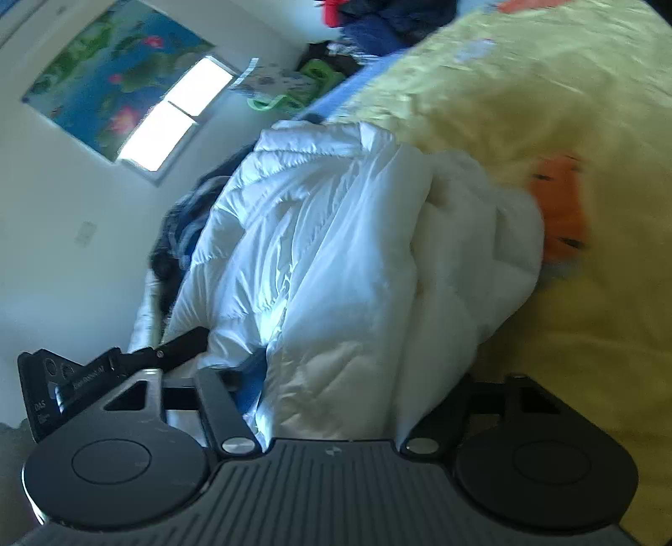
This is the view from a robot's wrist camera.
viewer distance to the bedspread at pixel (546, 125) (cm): 16
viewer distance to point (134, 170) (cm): 177
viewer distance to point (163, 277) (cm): 104
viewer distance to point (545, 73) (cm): 18
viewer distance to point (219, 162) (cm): 205
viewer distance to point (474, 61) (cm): 28
